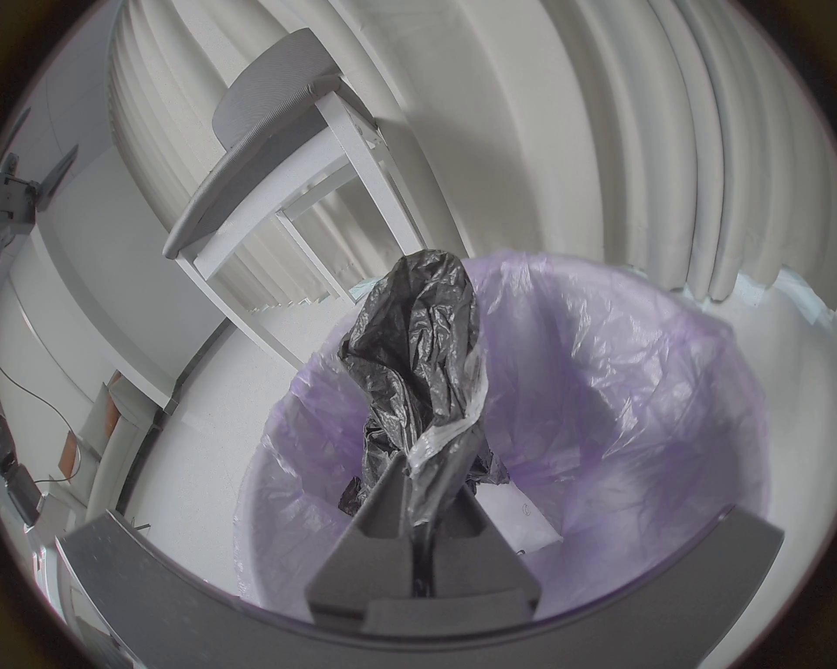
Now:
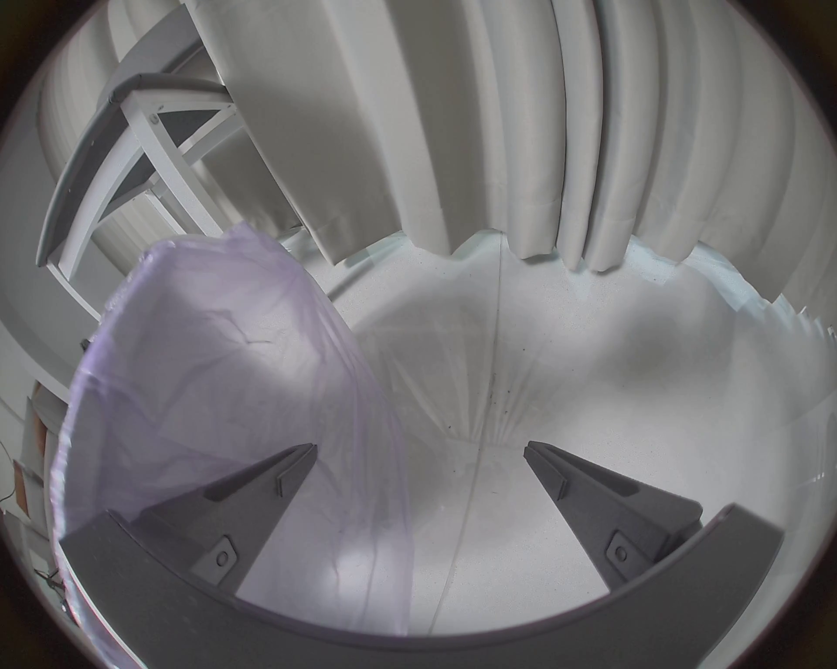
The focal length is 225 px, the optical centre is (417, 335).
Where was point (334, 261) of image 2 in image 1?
hidden
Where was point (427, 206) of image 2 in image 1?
[592, 245]
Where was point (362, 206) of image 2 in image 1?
[519, 241]
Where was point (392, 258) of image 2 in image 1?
hidden
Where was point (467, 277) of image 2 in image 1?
hidden
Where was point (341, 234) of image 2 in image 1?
hidden
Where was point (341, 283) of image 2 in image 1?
hidden
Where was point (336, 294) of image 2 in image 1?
hidden
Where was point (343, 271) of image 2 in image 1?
hidden
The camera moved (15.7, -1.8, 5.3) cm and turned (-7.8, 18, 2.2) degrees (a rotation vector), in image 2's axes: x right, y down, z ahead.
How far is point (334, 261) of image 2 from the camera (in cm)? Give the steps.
Match in image 1: hidden, so can't triangulate
Estimated depth ≈ 40.1 cm
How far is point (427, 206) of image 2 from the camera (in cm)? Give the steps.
Match in image 1: (592, 245)
Lens distortion: too large to triangulate
Estimated depth ≈ 28.0 cm
